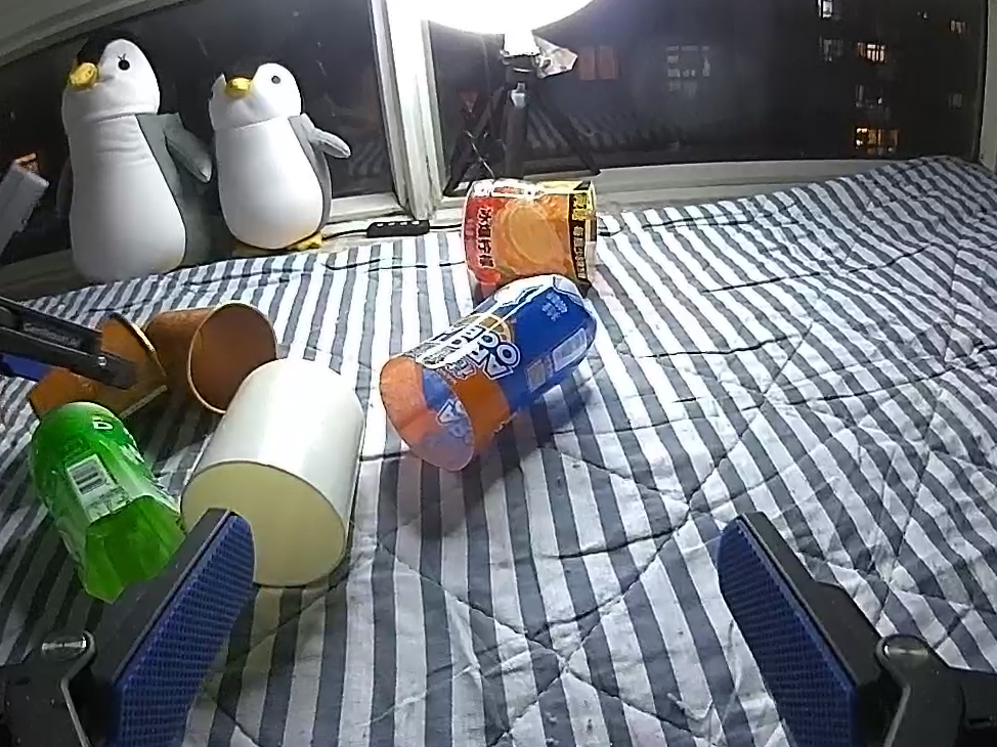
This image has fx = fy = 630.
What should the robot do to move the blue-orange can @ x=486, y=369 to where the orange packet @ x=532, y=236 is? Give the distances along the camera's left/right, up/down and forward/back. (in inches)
1 in right, 4 in up, 6 in forward
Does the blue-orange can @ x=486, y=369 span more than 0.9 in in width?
Yes
